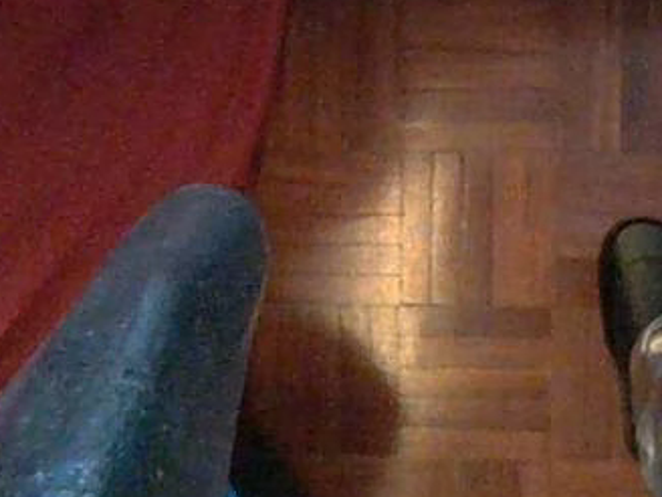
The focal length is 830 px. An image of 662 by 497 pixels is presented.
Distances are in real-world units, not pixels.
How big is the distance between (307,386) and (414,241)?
0.15 m

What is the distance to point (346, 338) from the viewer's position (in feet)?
2.29

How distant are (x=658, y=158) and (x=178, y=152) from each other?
37.2 cm

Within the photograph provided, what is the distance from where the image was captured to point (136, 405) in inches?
2.55

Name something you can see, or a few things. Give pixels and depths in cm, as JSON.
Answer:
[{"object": "floor", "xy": [459, 106], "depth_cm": 65.8}]

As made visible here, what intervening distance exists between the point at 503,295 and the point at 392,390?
12.4cm

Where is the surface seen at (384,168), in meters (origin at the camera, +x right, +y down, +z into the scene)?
(0.044, -0.067, 0.678)

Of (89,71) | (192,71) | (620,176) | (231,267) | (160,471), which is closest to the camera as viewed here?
(160,471)

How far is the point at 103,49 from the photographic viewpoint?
18.32 inches

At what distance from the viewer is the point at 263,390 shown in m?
0.72

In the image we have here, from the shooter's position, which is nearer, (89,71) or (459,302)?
(89,71)

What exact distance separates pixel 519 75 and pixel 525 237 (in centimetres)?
13.4

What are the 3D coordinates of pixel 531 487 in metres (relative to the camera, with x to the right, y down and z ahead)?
(0.166, 0.198, 0.670)

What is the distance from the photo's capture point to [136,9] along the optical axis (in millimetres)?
479

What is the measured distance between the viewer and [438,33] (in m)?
0.66

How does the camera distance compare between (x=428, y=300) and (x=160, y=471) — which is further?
(x=428, y=300)

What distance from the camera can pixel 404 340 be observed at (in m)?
0.69

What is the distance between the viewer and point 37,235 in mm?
458
